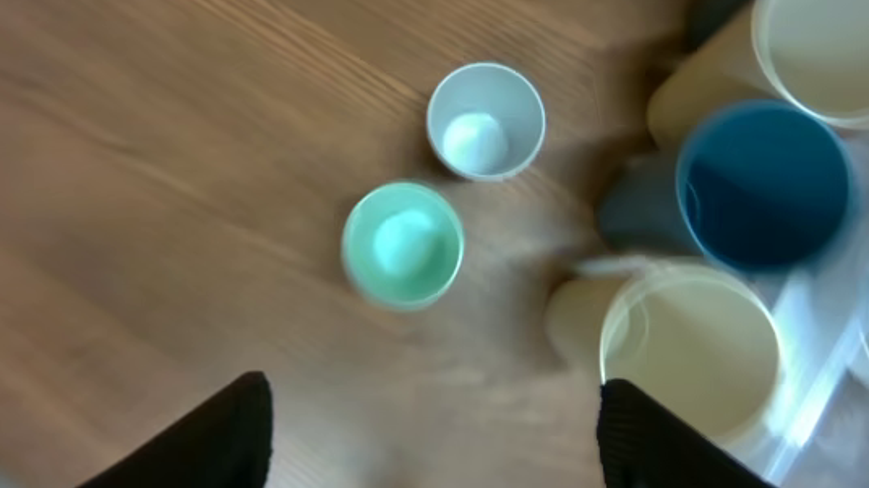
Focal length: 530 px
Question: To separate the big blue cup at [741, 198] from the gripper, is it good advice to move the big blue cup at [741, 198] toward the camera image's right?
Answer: yes

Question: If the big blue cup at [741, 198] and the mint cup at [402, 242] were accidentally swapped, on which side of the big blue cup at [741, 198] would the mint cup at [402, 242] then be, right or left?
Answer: right

